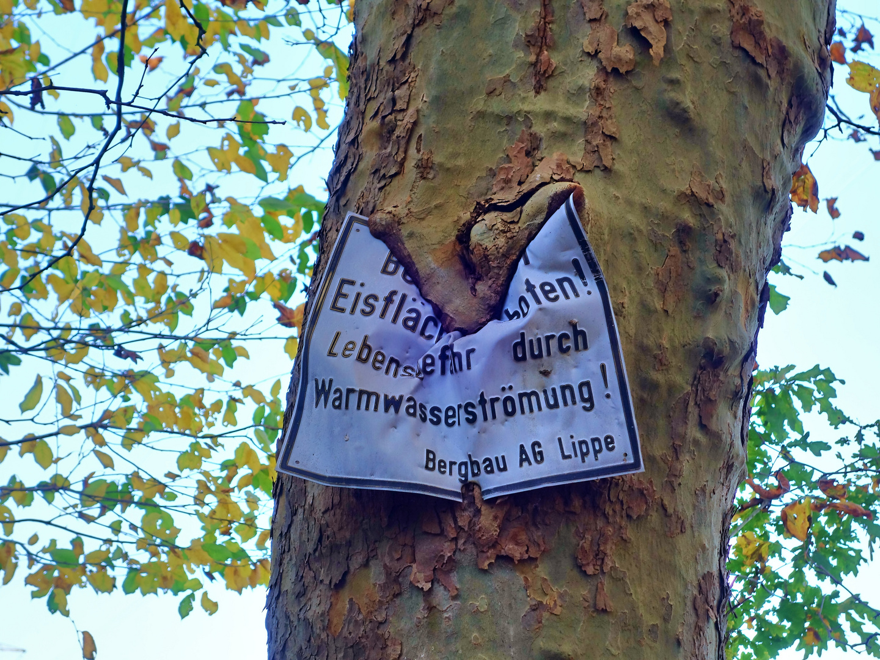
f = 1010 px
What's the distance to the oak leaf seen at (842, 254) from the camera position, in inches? 71.0 in
